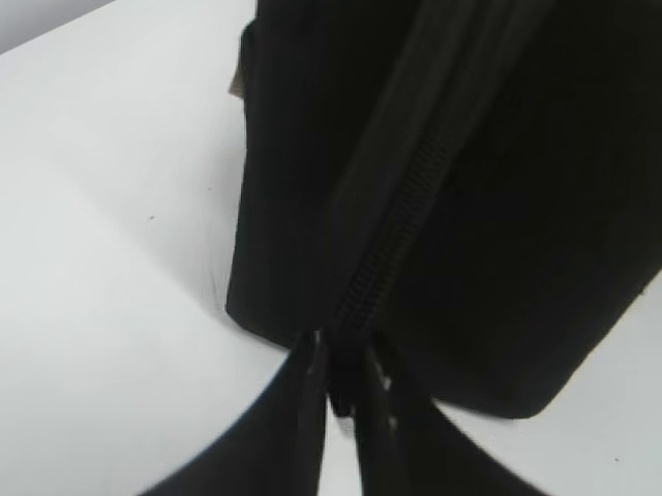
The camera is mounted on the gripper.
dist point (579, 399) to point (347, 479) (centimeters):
9.9
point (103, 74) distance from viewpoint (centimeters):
37.8
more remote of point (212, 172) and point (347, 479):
point (212, 172)
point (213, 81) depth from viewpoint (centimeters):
38.3
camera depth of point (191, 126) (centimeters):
35.7
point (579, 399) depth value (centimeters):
20.4
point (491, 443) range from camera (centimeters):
19.2
